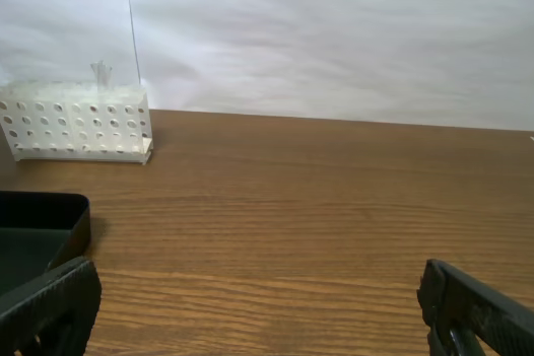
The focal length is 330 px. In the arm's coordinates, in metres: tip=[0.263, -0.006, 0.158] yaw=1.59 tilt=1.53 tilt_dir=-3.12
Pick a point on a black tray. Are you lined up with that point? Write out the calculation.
Black tray: at (10, 233)
Going straight down, the gripper lands: below the image
Error right in the image ~ -0.247 m
Error up in the image ~ 0.184 m
Image right, in the arm's axes = (cos(yaw), sin(yaw)) = (cos(1.59), sin(1.59)) = (-0.019, 1.000)
Image up, in the arm's axes = (-sin(yaw), cos(yaw)) = (-1.000, -0.019)
Move = error right * image right + error up * image up = -0.247 * (-0.019, 1.000) + 0.184 * (-1.000, -0.019) = (-0.179, -0.250) m
Goal = tip + move = (0.263, -0.006) + (-0.179, -0.250) = (0.084, -0.256) m
Length of the move = sqrt((-0.179)**2 + (-0.250)**2) = 0.307 m
Lined up (within 0.02 m)? 0.307 >= 0.02, so no
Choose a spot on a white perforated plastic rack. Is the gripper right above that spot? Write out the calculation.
White perforated plastic rack: at (75, 122)
Going straight down, the gripper lands: below the image
Error right in the image ~ -0.243 m
Error up in the image ~ 0.337 m
Image right, in the arm's axes = (cos(yaw), sin(yaw)) = (cos(1.59), sin(1.59)) = (-0.019, 1.000)
Image up, in the arm's axes = (-sin(yaw), cos(yaw)) = (-1.000, -0.019)
Move = error right * image right + error up * image up = -0.243 * (-0.019, 1.000) + 0.337 * (-1.000, -0.019) = (-0.332, -0.249) m
Goal = tip + move = (0.263, -0.006) + (-0.332, -0.249) = (-0.069, -0.255) m
Length of the move = sqrt((-0.332)**2 + (-0.249)**2) = 0.415 m
Lined up (within 0.02 m)? 0.415 >= 0.02, so no
